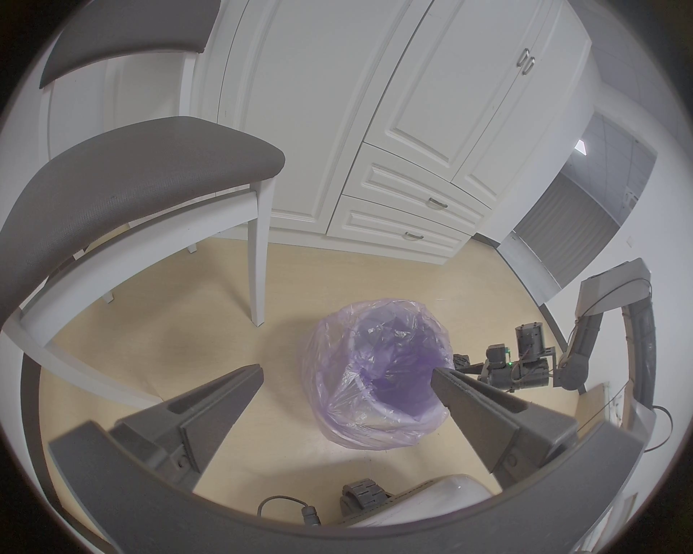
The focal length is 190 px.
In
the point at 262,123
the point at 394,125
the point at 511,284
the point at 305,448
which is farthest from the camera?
the point at 511,284

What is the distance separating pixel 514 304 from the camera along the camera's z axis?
48.45 inches

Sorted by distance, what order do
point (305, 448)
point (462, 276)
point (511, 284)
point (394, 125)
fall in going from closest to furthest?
point (305, 448) → point (394, 125) → point (462, 276) → point (511, 284)

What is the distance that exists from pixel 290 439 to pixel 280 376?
6.04 inches

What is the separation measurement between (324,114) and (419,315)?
0.550 metres

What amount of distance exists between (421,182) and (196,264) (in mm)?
833

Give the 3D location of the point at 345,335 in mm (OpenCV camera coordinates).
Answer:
(0, 95, 300)

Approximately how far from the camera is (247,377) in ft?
0.250

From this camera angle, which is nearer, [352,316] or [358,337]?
[358,337]

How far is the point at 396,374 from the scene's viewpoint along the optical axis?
37.8 centimetres

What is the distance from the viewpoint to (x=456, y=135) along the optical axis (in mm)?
474

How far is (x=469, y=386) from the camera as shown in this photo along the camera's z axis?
2.40 inches

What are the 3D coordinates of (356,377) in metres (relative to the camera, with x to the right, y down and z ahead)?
(0.016, 0.147, 0.255)

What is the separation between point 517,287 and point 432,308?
160.5cm

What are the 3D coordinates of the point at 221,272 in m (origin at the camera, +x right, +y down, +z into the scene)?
(-0.404, -0.018, 0.540)

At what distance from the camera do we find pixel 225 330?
437 mm

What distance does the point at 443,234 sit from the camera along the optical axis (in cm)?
85.8

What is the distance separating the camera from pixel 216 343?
406 millimetres

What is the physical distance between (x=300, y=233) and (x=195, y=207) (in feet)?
1.823

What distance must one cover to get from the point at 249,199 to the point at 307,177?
375 millimetres

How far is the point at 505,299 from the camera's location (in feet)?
3.968

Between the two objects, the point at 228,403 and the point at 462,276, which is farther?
the point at 462,276

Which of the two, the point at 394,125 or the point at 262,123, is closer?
the point at 262,123
